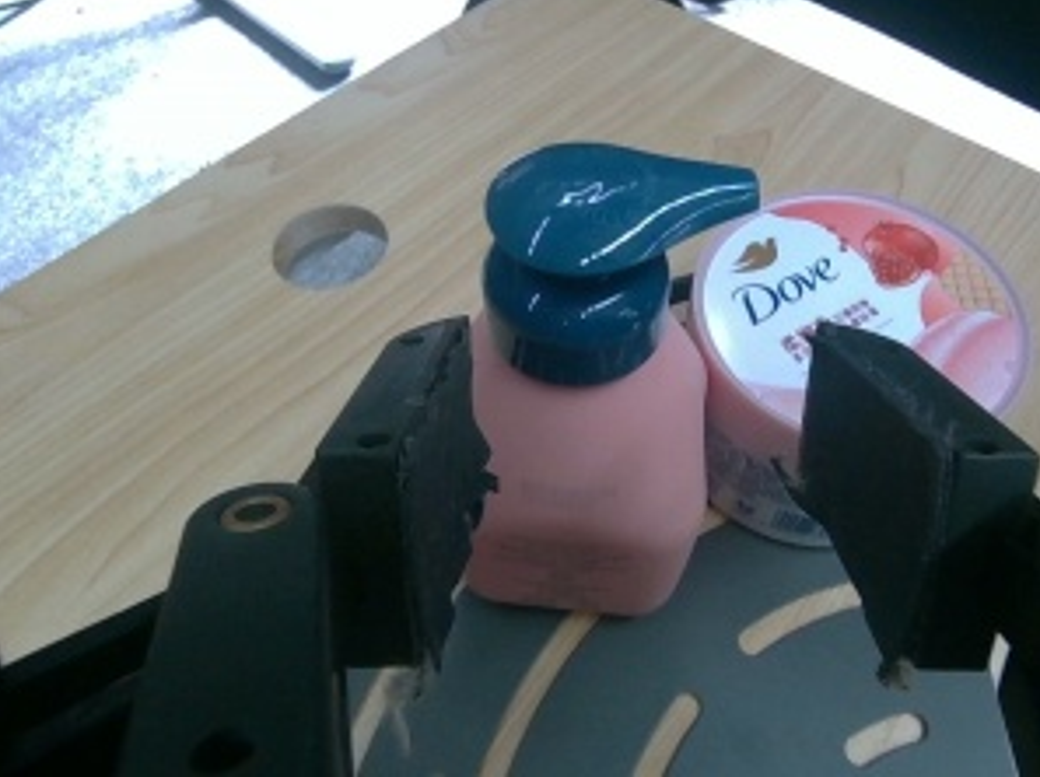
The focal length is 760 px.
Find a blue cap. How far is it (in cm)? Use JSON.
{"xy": [593, 208], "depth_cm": 13.4}
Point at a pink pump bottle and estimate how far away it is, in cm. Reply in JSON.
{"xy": [590, 365], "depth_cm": 15.1}
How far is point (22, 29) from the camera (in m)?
1.462
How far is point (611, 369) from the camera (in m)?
0.153
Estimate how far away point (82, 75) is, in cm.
137.5
